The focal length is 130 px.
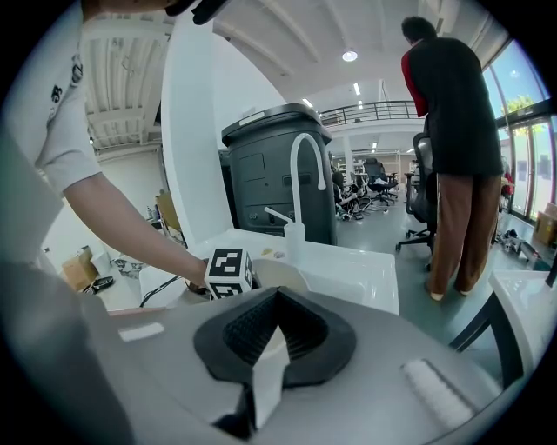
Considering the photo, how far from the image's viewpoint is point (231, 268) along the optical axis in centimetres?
18.5

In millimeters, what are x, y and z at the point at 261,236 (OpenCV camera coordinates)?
(-72, 60, 551)

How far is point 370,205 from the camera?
8.603 feet

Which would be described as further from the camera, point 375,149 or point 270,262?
point 375,149

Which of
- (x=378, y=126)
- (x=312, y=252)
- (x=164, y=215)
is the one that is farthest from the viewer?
(x=378, y=126)

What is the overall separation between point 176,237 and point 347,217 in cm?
228.5

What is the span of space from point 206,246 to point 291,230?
41.8 cm

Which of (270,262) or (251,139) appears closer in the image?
(270,262)

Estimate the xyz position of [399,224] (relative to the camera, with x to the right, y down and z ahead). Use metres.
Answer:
(1.860, 0.030, 1.606)

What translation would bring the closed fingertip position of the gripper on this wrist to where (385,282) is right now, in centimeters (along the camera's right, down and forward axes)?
(23.9, 7.7, 11.5)

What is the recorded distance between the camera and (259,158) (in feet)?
1.903

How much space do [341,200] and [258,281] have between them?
2.279 metres

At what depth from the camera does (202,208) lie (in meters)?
0.563

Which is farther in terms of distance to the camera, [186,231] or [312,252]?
[186,231]

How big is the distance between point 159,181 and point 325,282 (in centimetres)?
411.5

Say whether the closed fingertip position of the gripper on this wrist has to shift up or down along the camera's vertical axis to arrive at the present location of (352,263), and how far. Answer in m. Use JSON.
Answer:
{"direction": "down", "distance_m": 0.056}

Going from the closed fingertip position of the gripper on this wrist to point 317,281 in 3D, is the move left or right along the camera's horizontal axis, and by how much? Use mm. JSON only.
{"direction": "right", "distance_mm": 104}

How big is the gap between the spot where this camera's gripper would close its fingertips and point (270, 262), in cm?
29.9

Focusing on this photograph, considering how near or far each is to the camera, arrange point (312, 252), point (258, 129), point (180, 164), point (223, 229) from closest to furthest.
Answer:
point (312, 252) → point (180, 164) → point (258, 129) → point (223, 229)

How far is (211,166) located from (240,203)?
0.819 feet

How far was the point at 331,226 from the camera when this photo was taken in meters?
0.639

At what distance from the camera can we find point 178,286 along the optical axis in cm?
32.6

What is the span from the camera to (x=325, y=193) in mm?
578

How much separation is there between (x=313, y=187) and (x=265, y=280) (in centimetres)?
42.5

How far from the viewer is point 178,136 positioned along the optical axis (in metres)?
0.422

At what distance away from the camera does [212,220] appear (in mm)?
610

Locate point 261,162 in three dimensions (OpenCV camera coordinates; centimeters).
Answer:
(-8.0, -28.3, 58.5)
